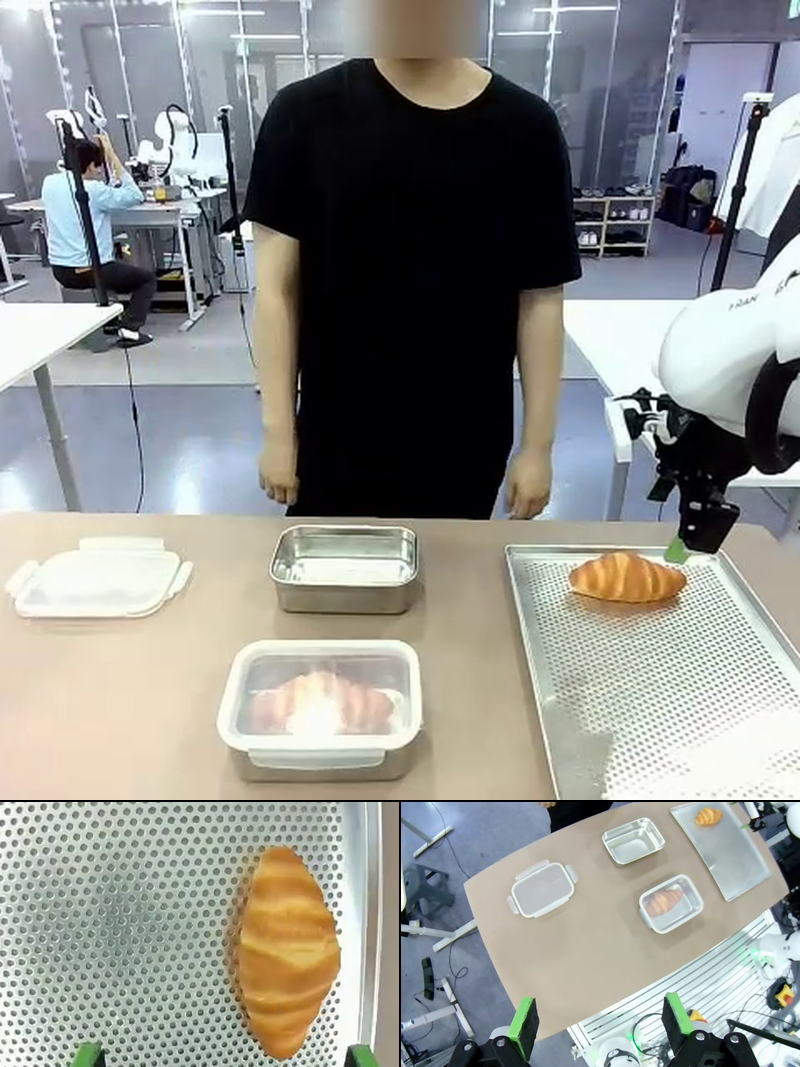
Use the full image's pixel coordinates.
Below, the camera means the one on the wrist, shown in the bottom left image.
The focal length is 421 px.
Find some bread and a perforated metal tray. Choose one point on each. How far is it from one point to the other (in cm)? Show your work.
Bread: pixel (287, 950), depth ≈ 25.0 cm
Perforated metal tray: pixel (26, 938), depth ≈ 25.4 cm
Gap in the image plane ≈ 16.7 cm
Depth gap = 25.4 − 25.0 = 0.4 cm
Straight-line distance = √(gap in the image plane² + depth gap²) = √(16.7² + 0.4²) = 16.7 cm
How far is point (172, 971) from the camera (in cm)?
28.2
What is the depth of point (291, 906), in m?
0.253
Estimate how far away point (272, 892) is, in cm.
25.6
